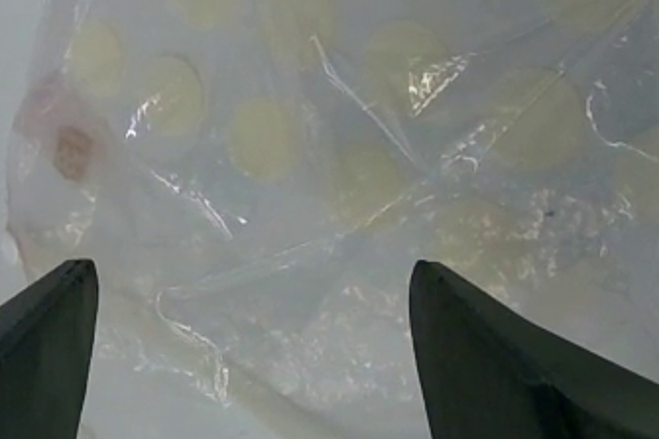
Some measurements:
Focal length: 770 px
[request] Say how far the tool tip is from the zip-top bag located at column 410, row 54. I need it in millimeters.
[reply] 116 millimeters.
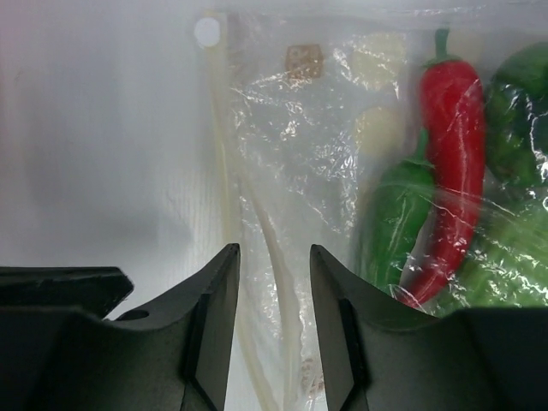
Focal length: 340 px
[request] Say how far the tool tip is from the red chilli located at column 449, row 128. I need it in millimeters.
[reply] 114 millimeters.
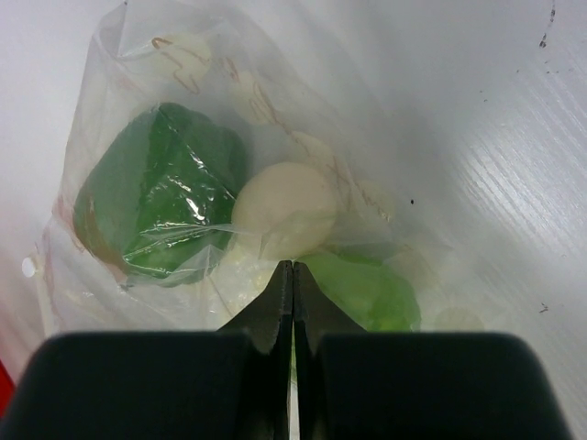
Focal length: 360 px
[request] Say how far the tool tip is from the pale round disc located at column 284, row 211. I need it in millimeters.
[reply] 52 millimeters.
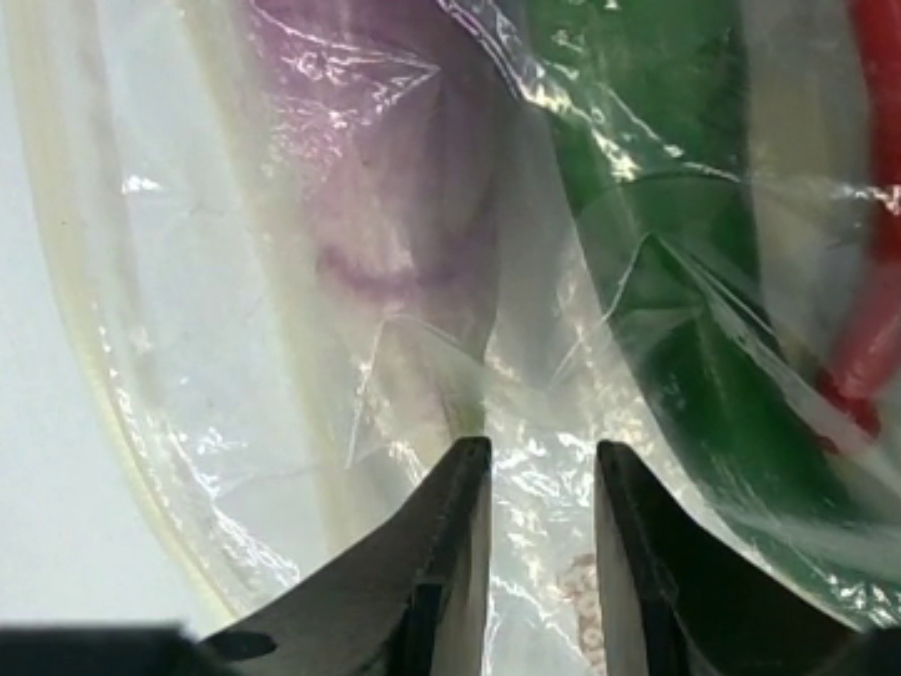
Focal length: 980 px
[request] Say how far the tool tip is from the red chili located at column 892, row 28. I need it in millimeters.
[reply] 78 millimeters.
